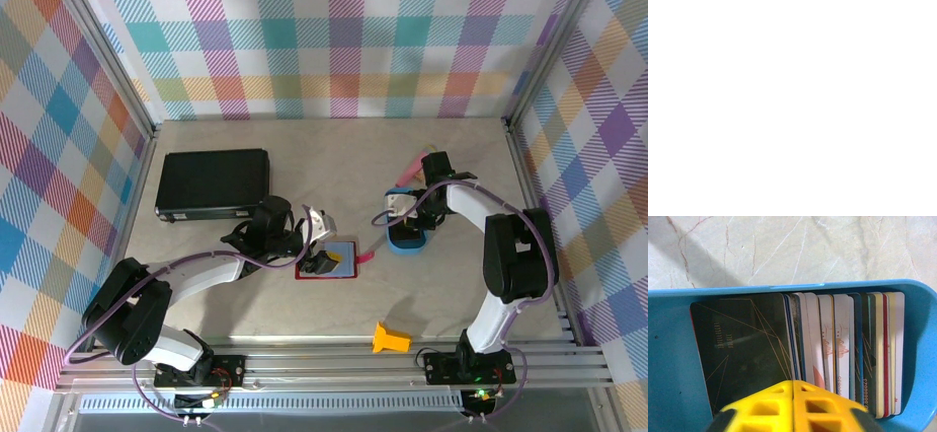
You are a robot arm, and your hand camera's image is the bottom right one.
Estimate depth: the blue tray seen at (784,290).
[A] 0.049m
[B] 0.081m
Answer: [B] 0.081m
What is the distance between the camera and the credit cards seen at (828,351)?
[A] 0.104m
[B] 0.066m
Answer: [A] 0.104m
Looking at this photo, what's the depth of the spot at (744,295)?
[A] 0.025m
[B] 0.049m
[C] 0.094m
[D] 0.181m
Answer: [C] 0.094m
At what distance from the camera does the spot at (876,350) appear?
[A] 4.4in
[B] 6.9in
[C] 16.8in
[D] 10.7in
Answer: [A] 4.4in
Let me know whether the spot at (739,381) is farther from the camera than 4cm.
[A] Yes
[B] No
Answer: [A] Yes
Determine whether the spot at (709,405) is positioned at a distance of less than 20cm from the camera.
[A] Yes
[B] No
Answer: [A] Yes
